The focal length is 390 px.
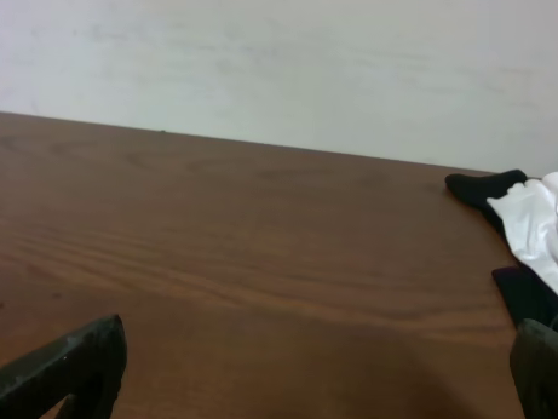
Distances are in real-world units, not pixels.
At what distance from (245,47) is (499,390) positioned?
1.675 feet

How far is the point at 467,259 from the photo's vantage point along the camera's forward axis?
15.35 inches

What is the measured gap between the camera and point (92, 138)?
2.047 ft

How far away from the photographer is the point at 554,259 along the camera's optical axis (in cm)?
35.7

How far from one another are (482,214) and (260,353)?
1.089ft

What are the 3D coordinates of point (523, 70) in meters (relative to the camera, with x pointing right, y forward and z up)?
(0.328, 0.492, 0.186)

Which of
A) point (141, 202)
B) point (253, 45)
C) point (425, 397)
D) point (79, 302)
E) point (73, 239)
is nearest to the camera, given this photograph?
point (425, 397)

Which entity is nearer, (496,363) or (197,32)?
(496,363)

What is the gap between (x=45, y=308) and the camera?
33.1cm

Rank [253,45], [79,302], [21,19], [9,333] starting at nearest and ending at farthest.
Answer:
[9,333] → [79,302] → [253,45] → [21,19]

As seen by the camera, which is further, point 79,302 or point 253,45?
point 253,45

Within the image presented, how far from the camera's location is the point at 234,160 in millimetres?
574

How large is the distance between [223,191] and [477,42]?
384 millimetres

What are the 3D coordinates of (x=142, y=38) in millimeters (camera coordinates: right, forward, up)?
(-198, 592, 251)

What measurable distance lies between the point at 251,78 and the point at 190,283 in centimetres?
34.7

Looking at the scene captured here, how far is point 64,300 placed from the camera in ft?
1.11

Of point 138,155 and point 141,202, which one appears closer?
point 141,202

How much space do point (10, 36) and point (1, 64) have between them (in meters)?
0.05

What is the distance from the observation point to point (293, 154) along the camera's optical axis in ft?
1.98

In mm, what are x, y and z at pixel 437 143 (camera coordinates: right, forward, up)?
(238, 566, 99)

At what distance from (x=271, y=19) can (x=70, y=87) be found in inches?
13.79

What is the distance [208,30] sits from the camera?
22.23 inches

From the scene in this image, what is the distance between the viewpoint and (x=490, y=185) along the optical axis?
489mm
